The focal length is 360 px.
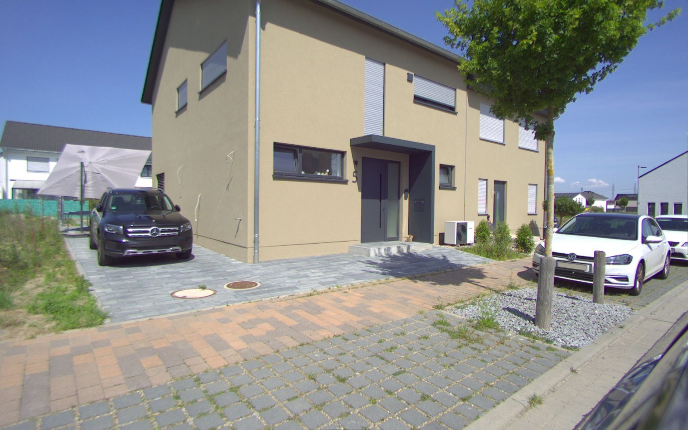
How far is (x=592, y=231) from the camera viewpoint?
8.57 meters

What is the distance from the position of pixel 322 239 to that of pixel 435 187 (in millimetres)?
3837

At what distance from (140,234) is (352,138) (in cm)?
559

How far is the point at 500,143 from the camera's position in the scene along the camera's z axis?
14.6m

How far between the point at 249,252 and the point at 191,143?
5.51 m

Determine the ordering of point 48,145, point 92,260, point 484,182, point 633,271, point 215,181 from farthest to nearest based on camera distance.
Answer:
point 48,145, point 484,182, point 215,181, point 92,260, point 633,271

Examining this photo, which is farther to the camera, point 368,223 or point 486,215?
point 486,215

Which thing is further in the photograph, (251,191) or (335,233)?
(335,233)

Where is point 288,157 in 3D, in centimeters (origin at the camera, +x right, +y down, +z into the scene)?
(-179, -180, 1247)

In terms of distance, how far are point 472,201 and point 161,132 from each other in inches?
521

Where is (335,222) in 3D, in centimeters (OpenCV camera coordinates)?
(-9, 31, 955)

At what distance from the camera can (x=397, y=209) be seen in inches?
443

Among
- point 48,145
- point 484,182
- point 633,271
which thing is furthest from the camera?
point 48,145

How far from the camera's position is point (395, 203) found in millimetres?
11390

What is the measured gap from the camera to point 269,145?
830 cm

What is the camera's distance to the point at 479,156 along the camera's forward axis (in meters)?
13.7

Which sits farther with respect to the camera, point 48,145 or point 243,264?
point 48,145

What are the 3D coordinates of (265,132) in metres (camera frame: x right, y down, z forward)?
(-1.71, -1.76, 8.24)

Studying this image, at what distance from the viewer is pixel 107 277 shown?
6388mm

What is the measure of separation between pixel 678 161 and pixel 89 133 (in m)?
72.8

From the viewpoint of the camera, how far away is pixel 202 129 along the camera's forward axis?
35.2ft

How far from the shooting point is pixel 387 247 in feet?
31.2

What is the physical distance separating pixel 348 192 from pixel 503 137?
28.2 ft
